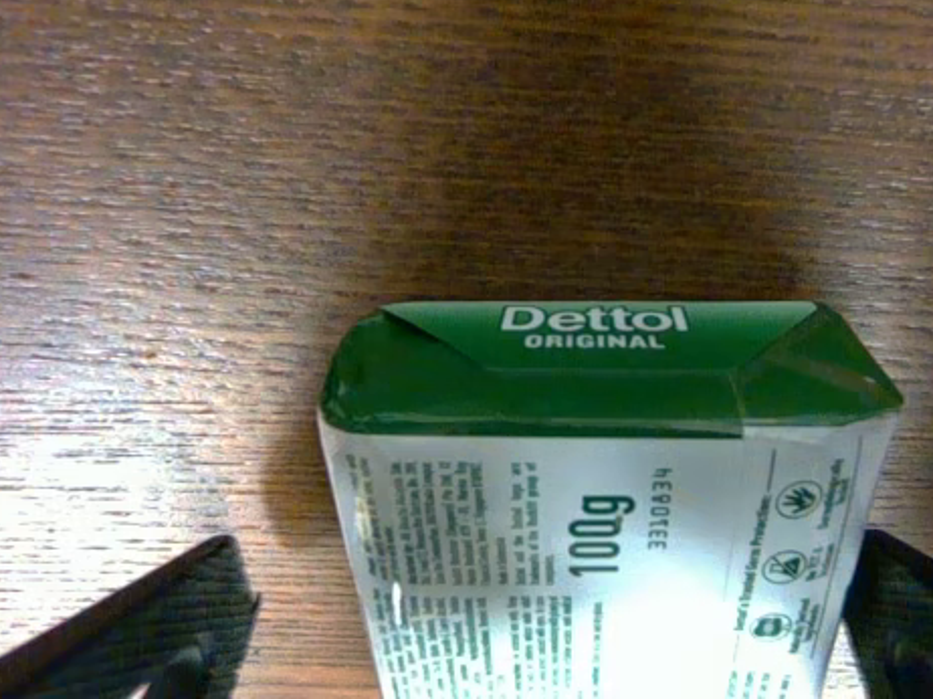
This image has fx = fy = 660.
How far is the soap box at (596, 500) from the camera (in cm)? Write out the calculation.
Real size ~ 5.2 cm
Opposite edges: (336, 500), (871, 500)
Apparent size = 871 - 336 = 535 px
Distance = focal length * real size / apparent size = 660 * 5.2 / 535 = 6.4 cm
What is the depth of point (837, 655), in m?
0.113
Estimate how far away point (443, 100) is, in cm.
7.2
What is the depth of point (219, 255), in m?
0.082
